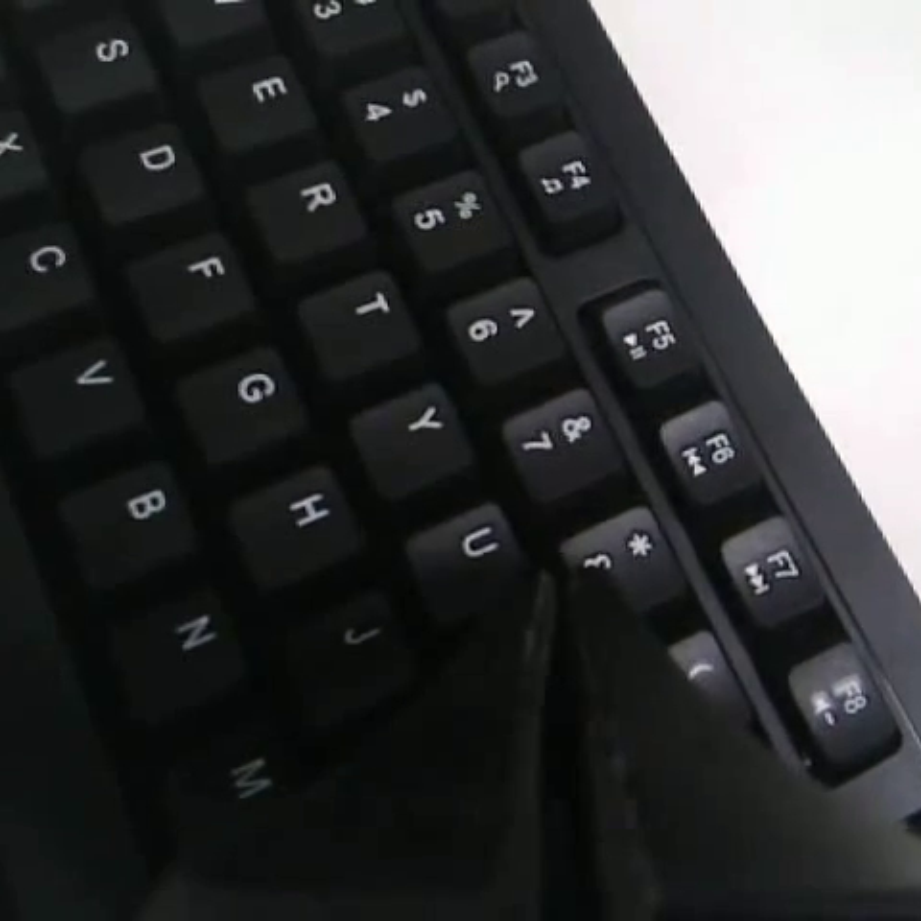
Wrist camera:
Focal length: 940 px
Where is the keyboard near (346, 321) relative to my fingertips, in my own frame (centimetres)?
2.9 left, then 4.0 up, then 3.2 forward
